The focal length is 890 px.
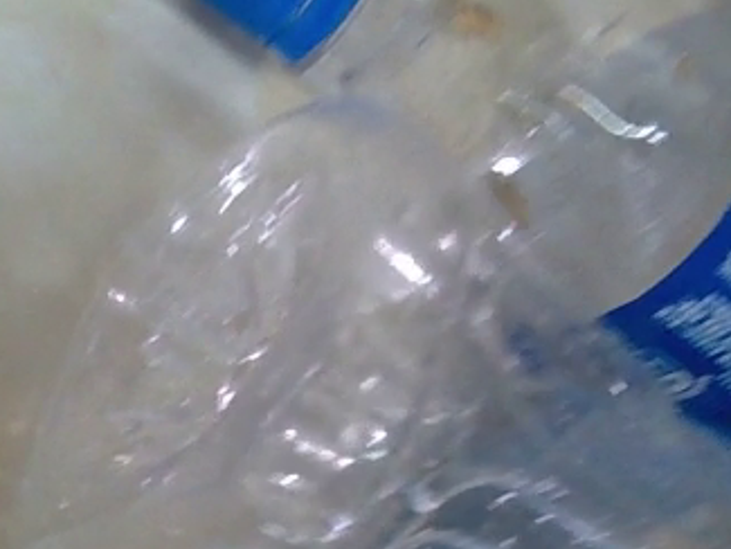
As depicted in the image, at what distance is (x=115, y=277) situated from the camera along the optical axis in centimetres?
12.3

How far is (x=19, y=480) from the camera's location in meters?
0.114

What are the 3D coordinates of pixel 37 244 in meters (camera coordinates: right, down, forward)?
(-0.043, -0.004, 0.117)

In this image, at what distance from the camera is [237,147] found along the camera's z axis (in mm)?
133

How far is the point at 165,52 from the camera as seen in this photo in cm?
12.9

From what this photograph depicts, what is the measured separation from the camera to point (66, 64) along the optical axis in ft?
0.396

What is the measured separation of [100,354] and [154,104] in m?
0.036

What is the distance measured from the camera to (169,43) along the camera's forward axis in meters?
0.130

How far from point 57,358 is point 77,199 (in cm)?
2.2

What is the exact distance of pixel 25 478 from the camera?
0.115 metres

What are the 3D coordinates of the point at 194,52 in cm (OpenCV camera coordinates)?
(-2.5, -3.2, 13.2)

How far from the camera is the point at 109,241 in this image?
0.404ft
